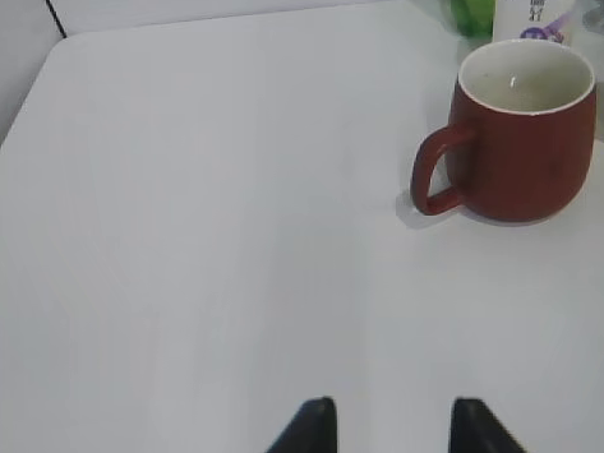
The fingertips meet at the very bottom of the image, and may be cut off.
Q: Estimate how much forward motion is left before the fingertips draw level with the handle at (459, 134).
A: 0.261 m
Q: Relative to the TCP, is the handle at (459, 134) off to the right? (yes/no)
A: yes
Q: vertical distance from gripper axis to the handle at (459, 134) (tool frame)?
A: up by 0.020 m
